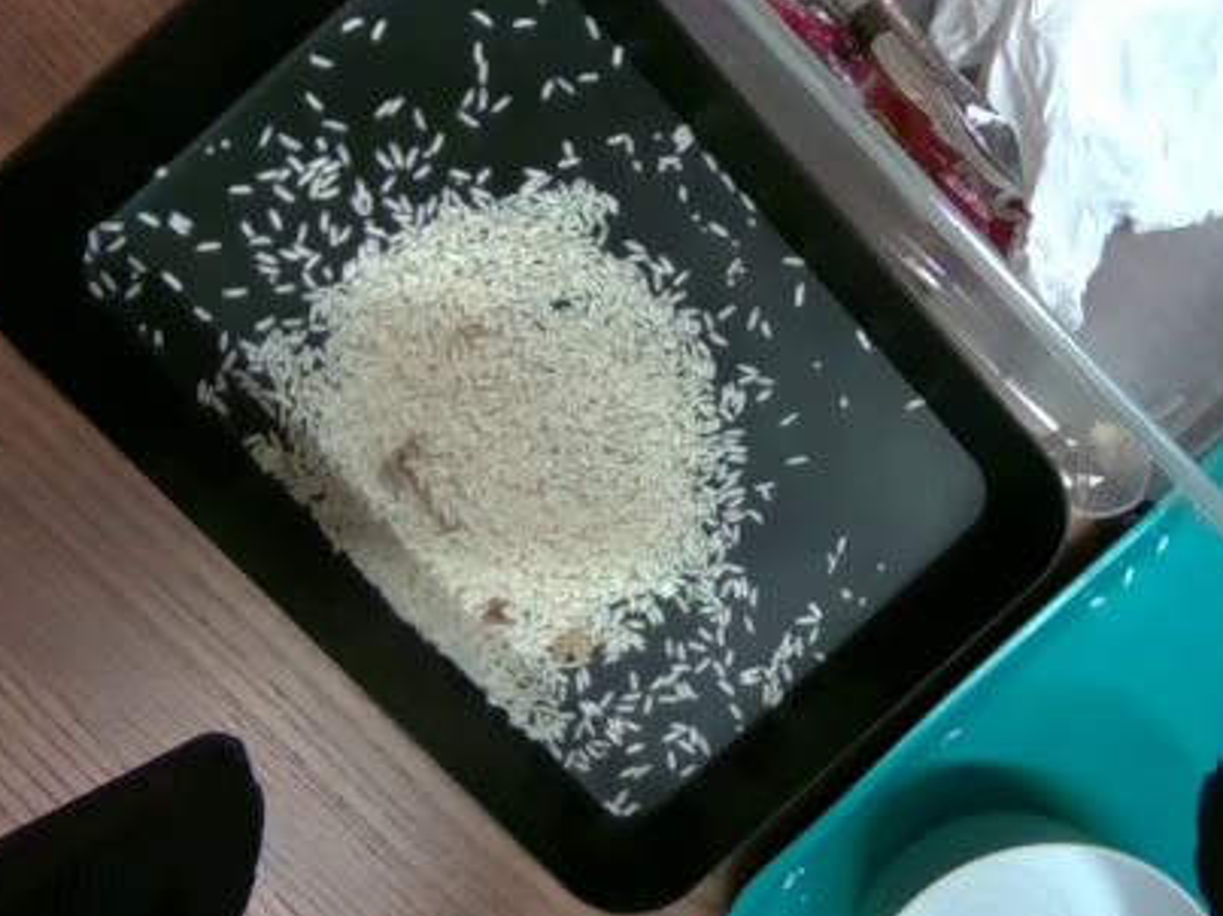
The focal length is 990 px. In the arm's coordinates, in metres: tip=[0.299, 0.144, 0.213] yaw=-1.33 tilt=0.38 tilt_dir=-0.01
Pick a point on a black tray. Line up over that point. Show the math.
Black tray: pixel (135, 125)
Where the gripper would land: (663, 489)
Offset right in the picture ≈ -0.149 m
Offset up in the picture ≈ 0.106 m
Picture right, in the arm's axes = (cos(yaw), sin(yaw)) = (cos(-1.33), sin(-1.33)) = (0.238, -0.971)
Picture up, in the arm's axes = (-sin(yaw), cos(yaw)) = (0.971, 0.238)
Move = offset right × picture right + offset up × picture up = -0.149 × (0.238, -0.971) + 0.106 × (0.971, 0.238) = (0.067, 0.170) m
Goal = tip + move = (0.299, 0.144) + (0.067, 0.170) = (0.366, 0.314) m
Length of the move = √(0.067² + 0.170²) = 0.183 m
Lined up before the move (within 0.02 m)? 0.183 ≥ 0.02, so no
